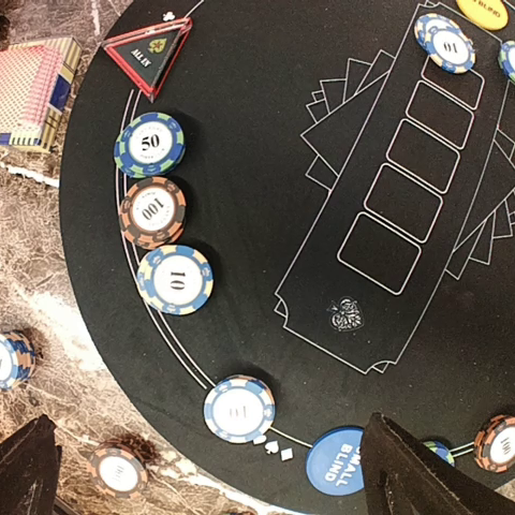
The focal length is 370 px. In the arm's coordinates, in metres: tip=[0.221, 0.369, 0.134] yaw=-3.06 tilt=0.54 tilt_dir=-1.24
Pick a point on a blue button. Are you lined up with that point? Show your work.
Blue button: pixel (334, 467)
Going straight down, the gripper lands at: (239, 360)
Offset right in the picture ≈ 0.060 m
Offset up in the picture ≈ -0.070 m
Picture right, in the arm's axes = (cos(yaw), sin(yaw)) = (cos(-3.06), sin(-3.06)) = (-0.997, -0.082)
Picture up, in the arm's axes = (-sin(yaw), cos(yaw)) = (0.082, -0.997)
Move = offset right * picture right + offset up * picture up = 0.060 * (-0.997, -0.082) + (-0.070) * (0.082, -0.997) = (-0.066, 0.065) m
Goal = tip + move = (0.221, 0.369) + (-0.066, 0.065) = (0.155, 0.434) m
Length of the move = sqrt((-0.066)^2 + 0.065^2) = 0.093 m
Lined up (within 0.02 m)? 0.093 >= 0.02, so no
